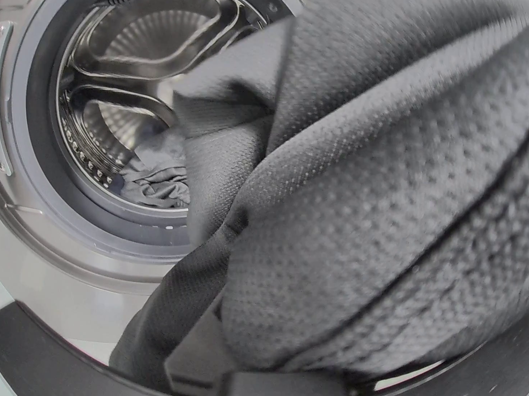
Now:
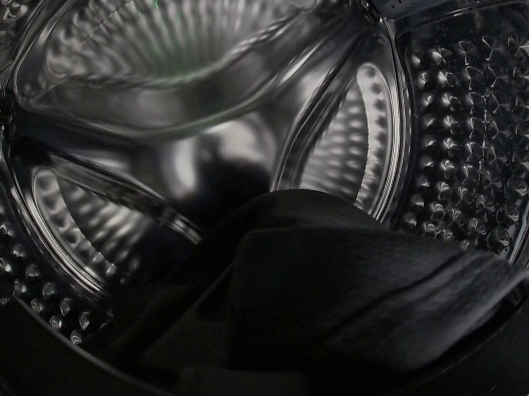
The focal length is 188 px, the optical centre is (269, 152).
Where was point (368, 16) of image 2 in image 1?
[247, 19]
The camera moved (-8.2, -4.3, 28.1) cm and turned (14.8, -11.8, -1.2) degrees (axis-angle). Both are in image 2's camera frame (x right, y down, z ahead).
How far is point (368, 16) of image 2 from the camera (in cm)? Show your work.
Match in image 1: (247, 19)
Lens distortion: too large to triangulate
Estimated depth ≈ 18.1 cm
